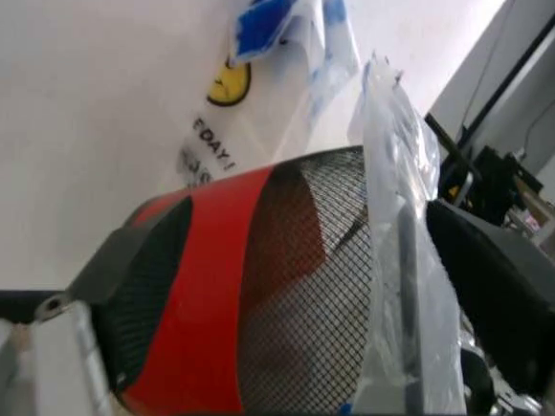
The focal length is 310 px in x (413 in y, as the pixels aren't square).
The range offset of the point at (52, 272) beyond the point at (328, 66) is 8 cm.
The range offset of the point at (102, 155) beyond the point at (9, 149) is 6 cm.
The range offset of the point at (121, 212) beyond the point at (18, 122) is 12 cm.
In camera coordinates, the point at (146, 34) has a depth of 36 cm.
